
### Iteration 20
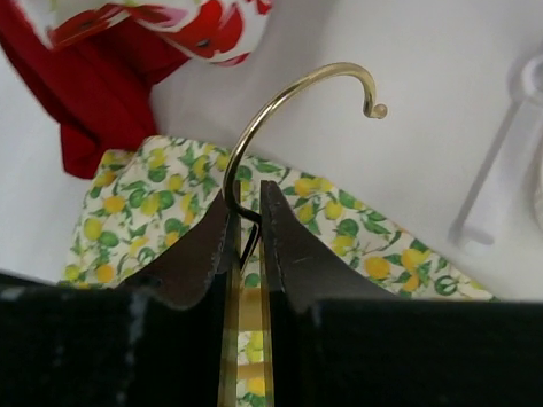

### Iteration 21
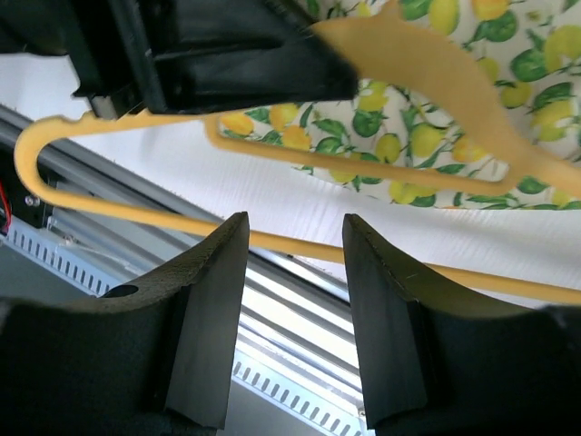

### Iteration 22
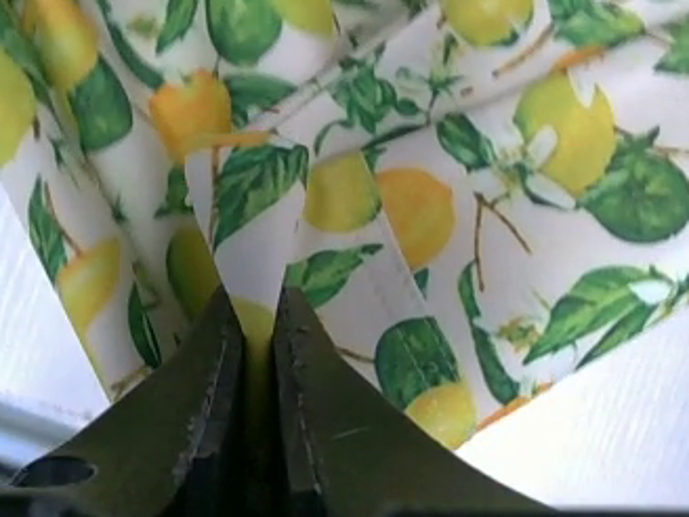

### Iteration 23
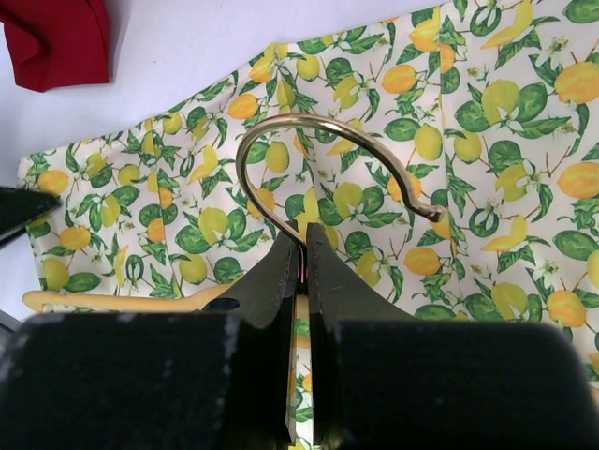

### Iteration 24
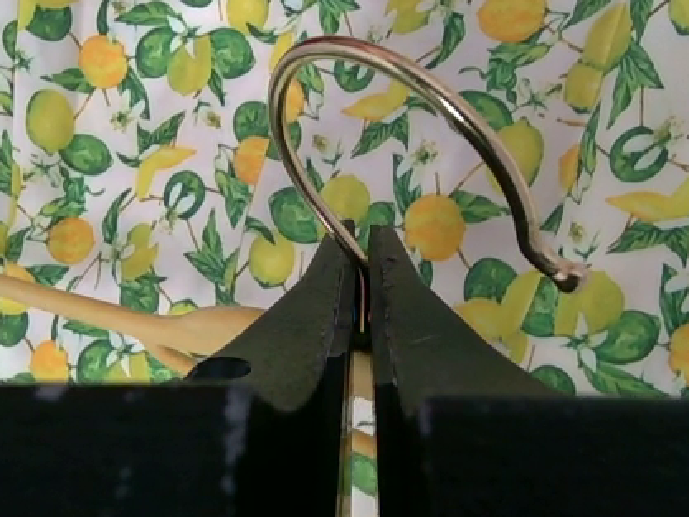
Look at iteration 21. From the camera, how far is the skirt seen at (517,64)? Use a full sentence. From the lens, the skirt seen at (517,64) is about 24.3 centimeters away.
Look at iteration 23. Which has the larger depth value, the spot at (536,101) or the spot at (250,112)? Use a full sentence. Comparing the spot at (536,101) with the spot at (250,112), the object at greater depth is the spot at (250,112).
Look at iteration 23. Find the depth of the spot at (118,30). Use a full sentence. The spot at (118,30) has a depth from the camera of 36.8 centimeters.
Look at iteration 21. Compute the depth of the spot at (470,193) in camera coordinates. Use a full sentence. Along the camera's viewing axis, the spot at (470,193) is 25.0 centimeters out.
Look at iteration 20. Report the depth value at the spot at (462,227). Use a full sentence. The image puts the spot at (462,227) at a depth of 45.8 centimeters.
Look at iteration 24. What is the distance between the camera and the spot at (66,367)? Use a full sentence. The distance between the camera and the spot at (66,367) comes out to 30.2 centimeters.
